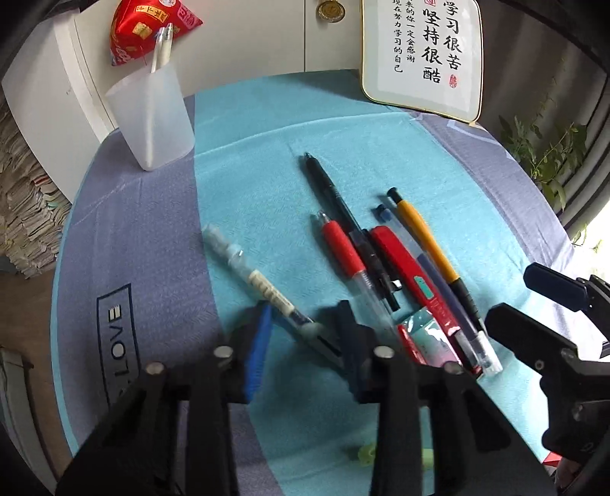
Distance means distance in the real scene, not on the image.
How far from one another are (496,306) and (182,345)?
16.5 cm

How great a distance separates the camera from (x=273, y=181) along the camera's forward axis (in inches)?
6.84

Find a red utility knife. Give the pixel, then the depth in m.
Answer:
(404, 267), 0.134 m

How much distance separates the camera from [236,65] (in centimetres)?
40.3

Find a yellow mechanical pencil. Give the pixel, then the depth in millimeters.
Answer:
(427,237), 143 millimeters

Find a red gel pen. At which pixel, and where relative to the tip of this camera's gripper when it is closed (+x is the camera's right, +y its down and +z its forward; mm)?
[343,252], offset (22, -33, 7)

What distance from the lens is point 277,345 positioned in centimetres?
11.7

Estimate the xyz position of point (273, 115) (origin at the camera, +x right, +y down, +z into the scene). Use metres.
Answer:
(-0.036, -0.147, 0.225)

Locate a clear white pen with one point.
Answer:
[252, 279]

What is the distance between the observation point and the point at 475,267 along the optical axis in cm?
14.0

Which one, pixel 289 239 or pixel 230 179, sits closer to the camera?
pixel 289 239

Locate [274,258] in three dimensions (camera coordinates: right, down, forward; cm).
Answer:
(-1.9, 0.6, 14.2)

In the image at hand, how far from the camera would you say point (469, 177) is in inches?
7.39

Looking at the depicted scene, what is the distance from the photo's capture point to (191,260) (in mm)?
141

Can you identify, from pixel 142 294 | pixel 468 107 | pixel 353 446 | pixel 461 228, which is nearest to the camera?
pixel 353 446

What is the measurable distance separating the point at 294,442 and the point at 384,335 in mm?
77

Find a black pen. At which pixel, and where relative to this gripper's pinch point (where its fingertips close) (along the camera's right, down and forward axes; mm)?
(336, 206), offset (20, -63, 25)

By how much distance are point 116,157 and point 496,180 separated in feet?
1.491

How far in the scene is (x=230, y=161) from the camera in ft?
0.611

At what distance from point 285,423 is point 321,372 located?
0.114 ft

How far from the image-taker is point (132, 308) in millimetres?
121

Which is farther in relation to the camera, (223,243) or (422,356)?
(223,243)

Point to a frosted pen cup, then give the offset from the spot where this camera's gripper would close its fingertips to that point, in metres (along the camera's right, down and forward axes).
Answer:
(153, 118), offset (-0.130, -0.145, 0.013)
